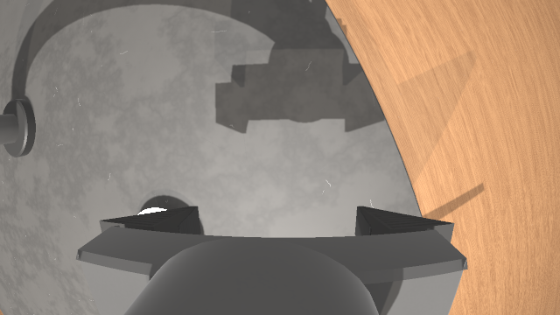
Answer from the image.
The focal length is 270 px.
how far between the point at <23, 230> and the point at <181, 41>
(in centimeters) Answer in a sentence.
Answer:
distance from the point at <23, 230> to the point at <181, 41> is roughly 43.3 centimetres
Which is farther from the spot the photo was taken from, the point at <181, 41> or the point at <512, 39>? Answer in a sentence.
Answer:
Of the point at <181, 41> and the point at <512, 39>, the one farther from the camera is the point at <512, 39>.
What's the distance to the point at <442, 45> from the camera position? (in centimeters) Tell me briefly.
Answer:
The point at <442, 45> is at a depth of 89.5 centimetres.
Distance of the point at <442, 45> relative to the point at <512, 39>? (in centimeters) Answer in a sentence.
Answer:
A straight line from the point at <512, 39> to the point at <442, 45> would be 46.1 centimetres long.
Figure out whether the point at <109, 38> or the point at <494, 187> is nearer the camera. Answer in a sentence.
Answer:
In this photo, of the point at <494, 187> and the point at <109, 38>, the one closer to the camera is the point at <109, 38>.
Camera-to-point at <23, 230> range? (in centimeters) Answer in a sentence.
Answer:
The point at <23, 230> has a depth from the camera of 31.2 centimetres.
What's the distance to the point at <54, 65> from the camera position? (in centimeters) Answer in a sentence.
Answer:
The z-distance from the camera to the point at <54, 65> is 27.1 centimetres.
how far away is the point at <109, 38> from the point at <54, 65>
(in centimeters) Answer in a sentence.
Answer:
The straight-line distance between the point at <54, 65> and the point at <109, 38> is 10.8 centimetres.
